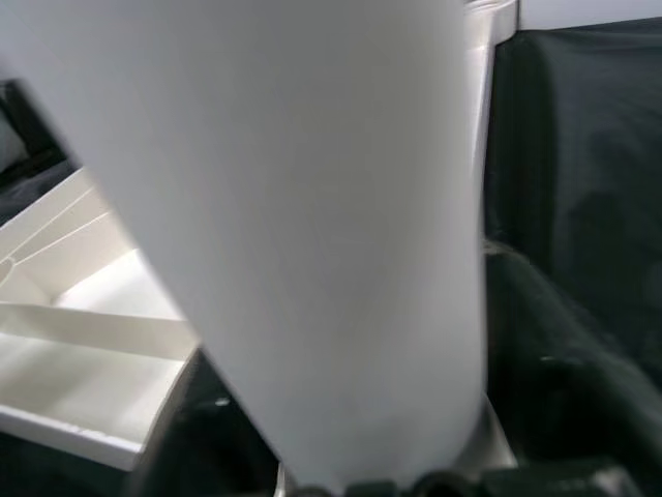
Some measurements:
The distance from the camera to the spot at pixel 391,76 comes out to 45 mm.
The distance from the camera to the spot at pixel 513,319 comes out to 62 mm.
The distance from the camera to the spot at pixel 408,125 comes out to 48 mm.
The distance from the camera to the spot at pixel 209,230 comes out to 50 mm.
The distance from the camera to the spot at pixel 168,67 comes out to 44 mm.
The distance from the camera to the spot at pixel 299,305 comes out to 53 mm.
